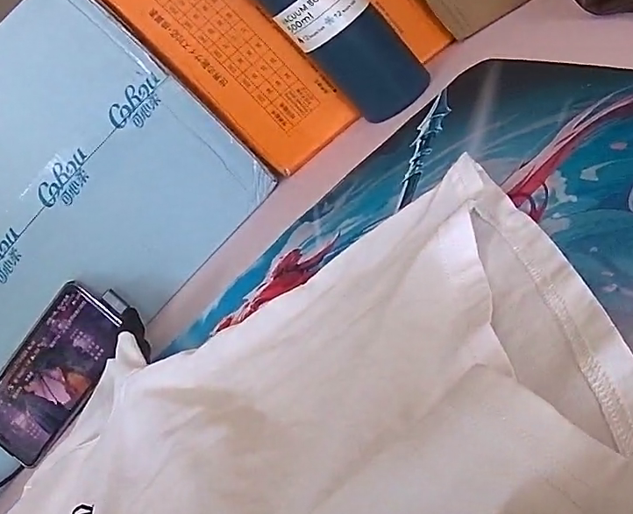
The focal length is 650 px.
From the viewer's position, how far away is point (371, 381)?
25.2 cm

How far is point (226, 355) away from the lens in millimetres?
355

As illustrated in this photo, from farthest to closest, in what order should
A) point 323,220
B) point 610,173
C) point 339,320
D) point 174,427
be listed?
point 323,220
point 174,427
point 339,320
point 610,173

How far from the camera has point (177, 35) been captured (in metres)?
0.530

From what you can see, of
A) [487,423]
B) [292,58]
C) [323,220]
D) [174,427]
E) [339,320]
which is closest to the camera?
[487,423]

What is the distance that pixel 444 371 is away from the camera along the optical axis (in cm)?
22.5

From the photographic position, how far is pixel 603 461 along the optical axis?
6.00 inches

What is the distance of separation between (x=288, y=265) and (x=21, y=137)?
264mm

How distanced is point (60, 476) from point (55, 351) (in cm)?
14.6

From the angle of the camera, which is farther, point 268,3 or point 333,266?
point 268,3

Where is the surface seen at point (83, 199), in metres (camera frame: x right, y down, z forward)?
(-0.195, -0.054, 0.531)

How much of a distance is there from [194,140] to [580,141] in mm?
352

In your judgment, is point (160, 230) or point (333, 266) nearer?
point (333, 266)

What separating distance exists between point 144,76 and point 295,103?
0.432 ft

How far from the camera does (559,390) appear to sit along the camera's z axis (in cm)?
18.5

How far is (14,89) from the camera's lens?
49.6 cm

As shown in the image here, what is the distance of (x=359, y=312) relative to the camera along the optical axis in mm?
298

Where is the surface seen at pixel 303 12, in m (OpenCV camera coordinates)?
(-0.008, -0.185, 0.471)

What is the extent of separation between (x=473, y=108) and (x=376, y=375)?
8.83 inches

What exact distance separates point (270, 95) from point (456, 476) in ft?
1.436

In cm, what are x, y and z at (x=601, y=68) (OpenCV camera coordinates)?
(15.5, -10.9, 32.7)

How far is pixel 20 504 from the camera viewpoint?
411 mm
